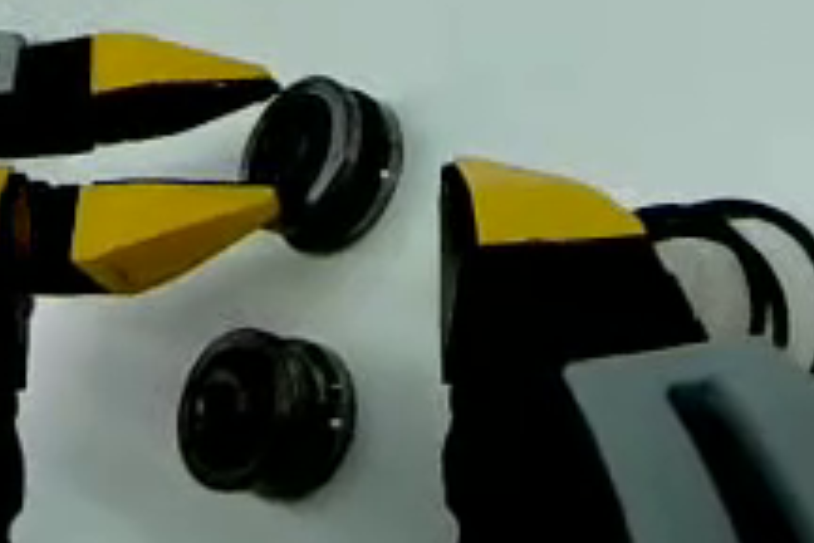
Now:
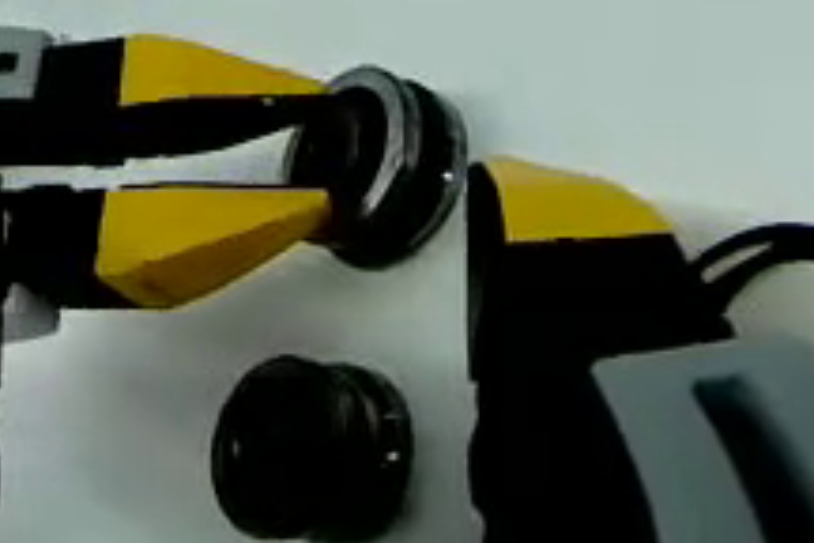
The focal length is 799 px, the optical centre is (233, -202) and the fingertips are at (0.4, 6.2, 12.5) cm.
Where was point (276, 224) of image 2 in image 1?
[234, 215]
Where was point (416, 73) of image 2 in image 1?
[359, 85]
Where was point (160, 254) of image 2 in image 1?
[128, 242]
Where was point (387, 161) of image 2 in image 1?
[331, 157]
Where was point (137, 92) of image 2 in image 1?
[104, 82]
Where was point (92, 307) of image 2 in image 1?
[64, 293]
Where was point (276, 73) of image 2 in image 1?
[229, 62]
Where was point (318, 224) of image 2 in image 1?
[271, 214]
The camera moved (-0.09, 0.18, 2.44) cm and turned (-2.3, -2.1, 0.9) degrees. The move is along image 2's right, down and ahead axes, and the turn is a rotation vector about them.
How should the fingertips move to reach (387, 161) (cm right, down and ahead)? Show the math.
In image 1: (331, 157)
Lens distortion: significant, but it mostly cancels in the depth
Corrected for the turn = (331, 157) rotated by (2.3, 2.1, -0.9) degrees = (364, 119)
Parallax in y = 119 - 161 = -42 px
Pixels from centre = 119 - (-202) = 321 px
Depth = (focal length × move down - pixels from centre × move ahead) / parallax = (799 × 0.18 - 321 × 2.44) / (-42) = (143.82 - 783.24) / (-42) = -639.42 / (-42) = 15.2 cm
Right of the camera ≈ 3.2 cm
Down from the camera ≈ 7.5 cm
From the fingertips = (right, down, depth) - fingertips = (3.2, 7.5, 15.2) - (0.4, 6.2, 12.5) = (2.8, 1.3, 2.7) cm
Between the fingers? no
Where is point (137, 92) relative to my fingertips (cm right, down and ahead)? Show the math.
In image 1: (104, 82)
Lens distortion: too large to triangulate
Depth ≈ 17.0 cm
Right of the camera ≈ -2.2 cm
Down from the camera ≈ 6.6 cm
From the fingertips = (right, down, depth) - fingertips = (-2.2, 6.6, 17.0) - (0.4, 6.2, 12.5) = (-2.6, 0.4, 4.5) cm
Between the fingers? no
